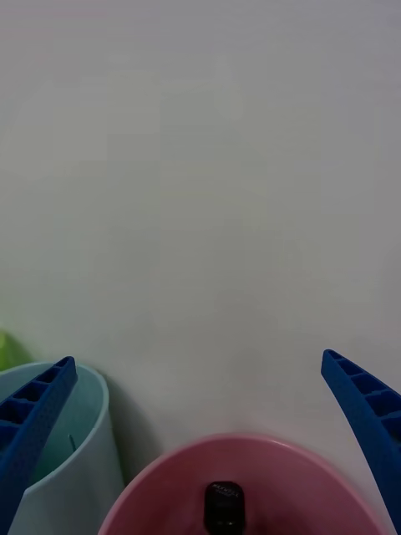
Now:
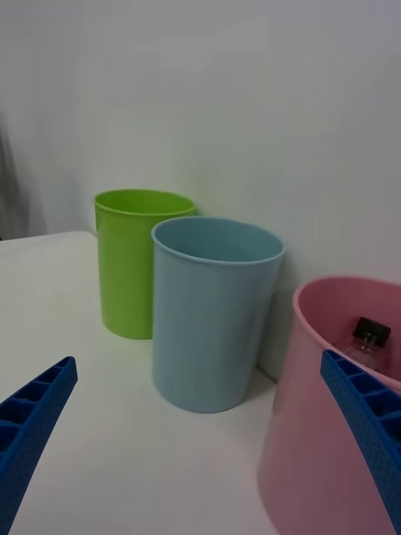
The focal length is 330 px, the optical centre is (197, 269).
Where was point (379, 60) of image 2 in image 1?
[127, 171]
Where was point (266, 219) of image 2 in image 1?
[86, 353]
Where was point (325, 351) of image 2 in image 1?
on the gripper
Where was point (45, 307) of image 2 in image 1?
out of view
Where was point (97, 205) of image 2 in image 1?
out of view
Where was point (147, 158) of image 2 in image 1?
out of view
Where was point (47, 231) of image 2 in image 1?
out of view
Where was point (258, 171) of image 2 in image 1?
[57, 299]
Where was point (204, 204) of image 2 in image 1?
[19, 336]
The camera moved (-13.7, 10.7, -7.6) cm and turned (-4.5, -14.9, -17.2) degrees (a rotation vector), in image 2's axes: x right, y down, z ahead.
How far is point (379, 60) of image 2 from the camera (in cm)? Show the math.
Same point in image 1: (127, 171)
Lens distortion: too large to triangulate
Estimated depth ~ 30.8 cm
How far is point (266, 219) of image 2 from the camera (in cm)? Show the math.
Same point in image 1: (86, 353)
Lens distortion: small
Corrected for the turn = (86, 353) rotated by (4.5, 14.9, 17.2) degrees = (161, 301)
Shift in x = 161 - 266 = -105 px
Pixels from centre = 161 - 197 = -36 px
Depth = (focal length * move right - pixels from centre * move ahead) / shift = (330 * (-13.7) - (-36) * (-7.6)) / (-105) = (-4521 - 273.6) / (-105) = -4794.6 / (-105) = 45.7 cm
